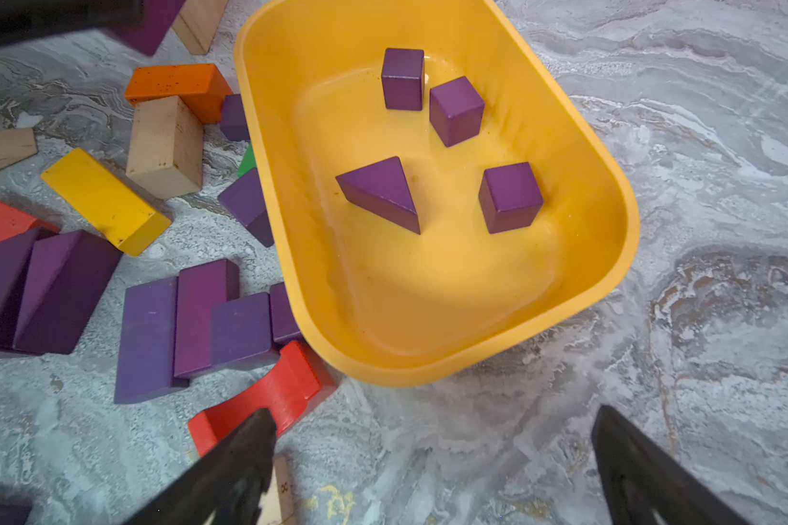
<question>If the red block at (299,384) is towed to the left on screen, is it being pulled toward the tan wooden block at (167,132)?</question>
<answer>yes</answer>
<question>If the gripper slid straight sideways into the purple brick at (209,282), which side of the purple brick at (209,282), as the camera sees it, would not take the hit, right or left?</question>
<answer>left</answer>
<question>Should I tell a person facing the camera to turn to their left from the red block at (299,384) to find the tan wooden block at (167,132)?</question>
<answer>no</answer>
